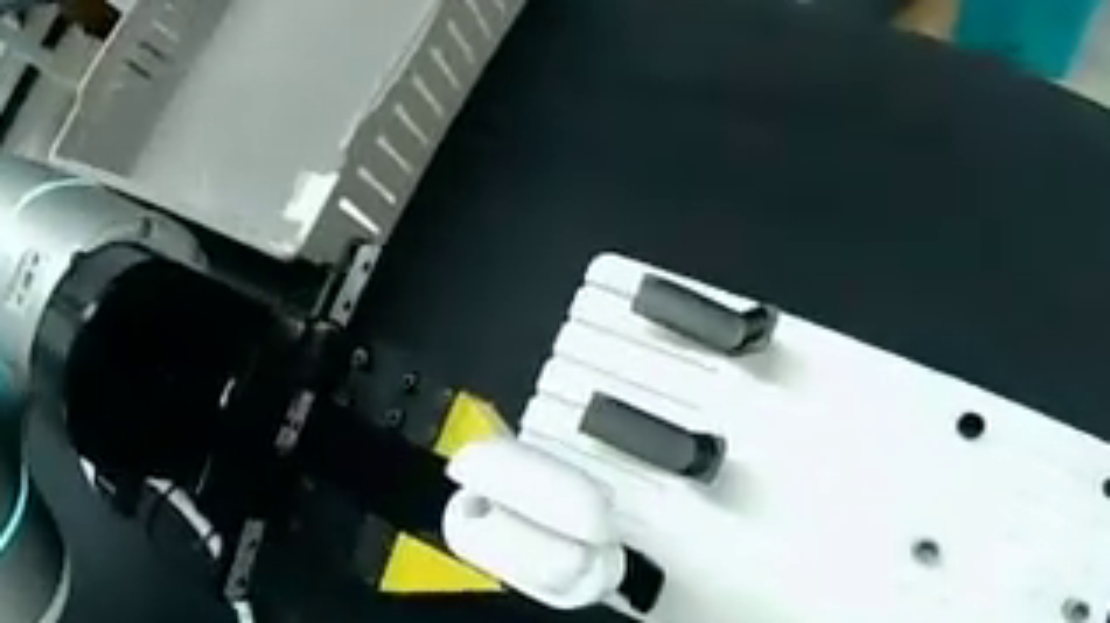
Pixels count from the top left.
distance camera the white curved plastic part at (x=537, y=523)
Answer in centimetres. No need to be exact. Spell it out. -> Nineteen centimetres.
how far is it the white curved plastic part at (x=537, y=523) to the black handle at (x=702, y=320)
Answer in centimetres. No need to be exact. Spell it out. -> Seventeen centimetres.
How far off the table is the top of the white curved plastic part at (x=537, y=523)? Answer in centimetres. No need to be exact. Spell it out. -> Seventeen centimetres.
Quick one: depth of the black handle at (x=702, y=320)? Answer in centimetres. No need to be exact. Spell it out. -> Thirty-three centimetres.
